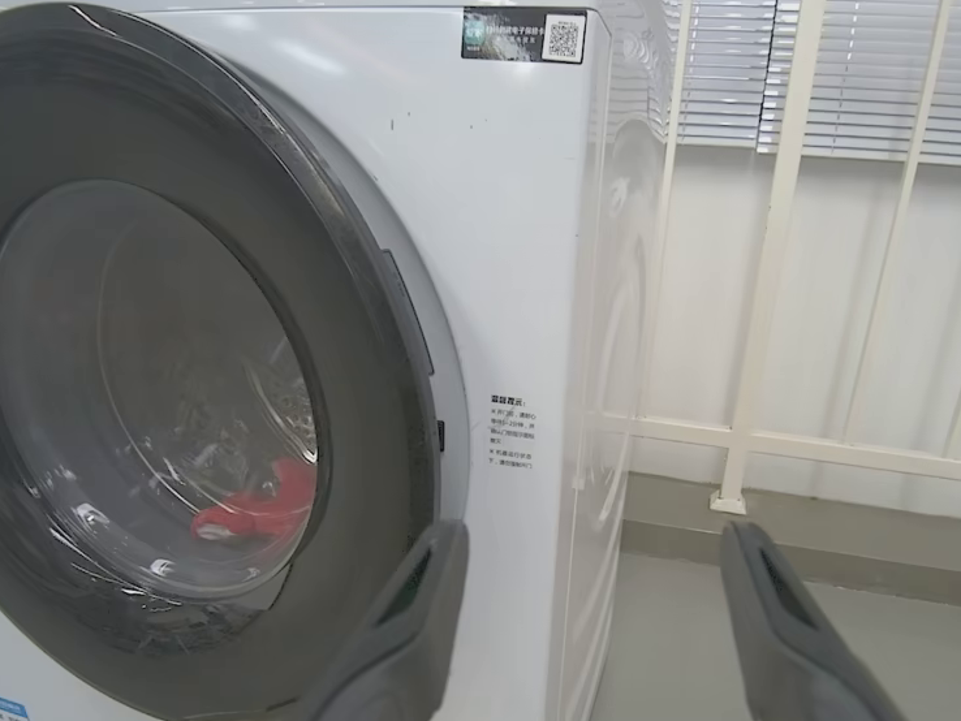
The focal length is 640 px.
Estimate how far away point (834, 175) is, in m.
1.085
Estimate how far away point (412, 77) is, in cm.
34.0
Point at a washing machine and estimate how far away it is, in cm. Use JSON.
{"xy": [241, 199], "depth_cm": 34.6}
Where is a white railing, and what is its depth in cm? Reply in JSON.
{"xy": [947, 463], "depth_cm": 112.7}
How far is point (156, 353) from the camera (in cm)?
51.9
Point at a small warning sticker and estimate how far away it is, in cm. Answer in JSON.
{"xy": [513, 424], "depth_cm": 38.7}
